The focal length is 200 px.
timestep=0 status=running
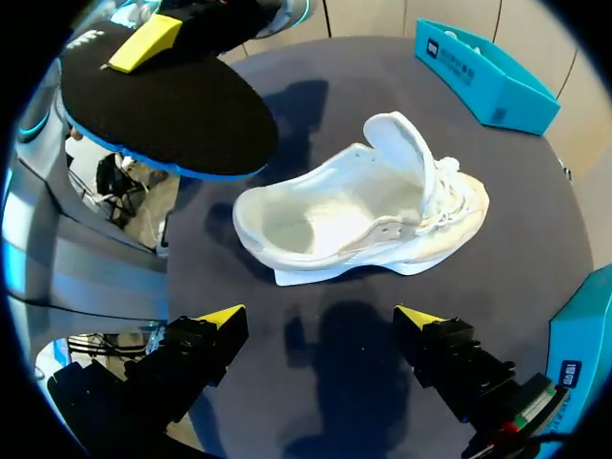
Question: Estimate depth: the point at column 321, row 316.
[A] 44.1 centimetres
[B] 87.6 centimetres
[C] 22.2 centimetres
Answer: C

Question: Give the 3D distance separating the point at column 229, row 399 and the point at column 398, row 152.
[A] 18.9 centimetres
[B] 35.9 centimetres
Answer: B

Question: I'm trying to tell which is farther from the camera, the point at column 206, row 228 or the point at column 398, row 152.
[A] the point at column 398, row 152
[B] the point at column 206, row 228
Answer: B

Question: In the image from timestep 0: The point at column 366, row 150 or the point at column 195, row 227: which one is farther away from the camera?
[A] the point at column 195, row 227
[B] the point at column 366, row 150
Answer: A

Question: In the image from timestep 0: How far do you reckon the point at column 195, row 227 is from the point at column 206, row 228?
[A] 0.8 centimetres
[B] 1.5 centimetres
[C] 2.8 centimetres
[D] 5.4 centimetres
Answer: C

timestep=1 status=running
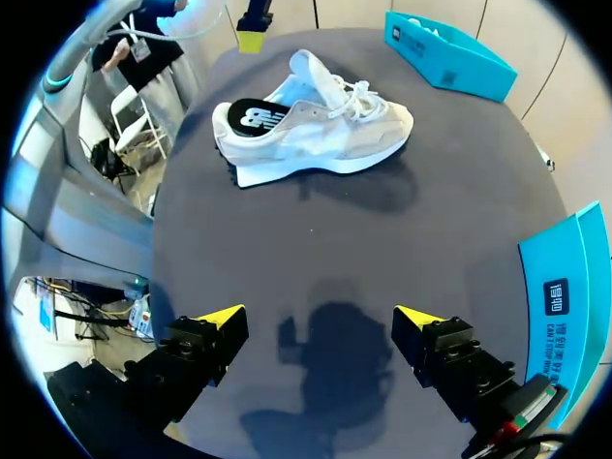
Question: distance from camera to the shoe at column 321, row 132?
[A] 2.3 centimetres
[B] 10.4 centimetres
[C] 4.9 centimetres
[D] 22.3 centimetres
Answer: D

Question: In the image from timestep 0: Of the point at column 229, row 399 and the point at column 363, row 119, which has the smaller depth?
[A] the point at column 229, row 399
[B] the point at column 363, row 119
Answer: A

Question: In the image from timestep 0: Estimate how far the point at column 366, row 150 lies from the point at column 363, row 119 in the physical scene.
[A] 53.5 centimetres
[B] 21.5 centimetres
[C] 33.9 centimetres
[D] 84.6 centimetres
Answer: B

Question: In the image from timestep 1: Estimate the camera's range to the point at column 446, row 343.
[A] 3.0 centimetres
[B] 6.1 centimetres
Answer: B

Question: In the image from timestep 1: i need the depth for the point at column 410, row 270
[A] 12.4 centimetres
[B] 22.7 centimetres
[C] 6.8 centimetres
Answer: B

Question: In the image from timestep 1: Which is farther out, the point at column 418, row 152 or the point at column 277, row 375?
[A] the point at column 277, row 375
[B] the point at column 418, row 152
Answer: B

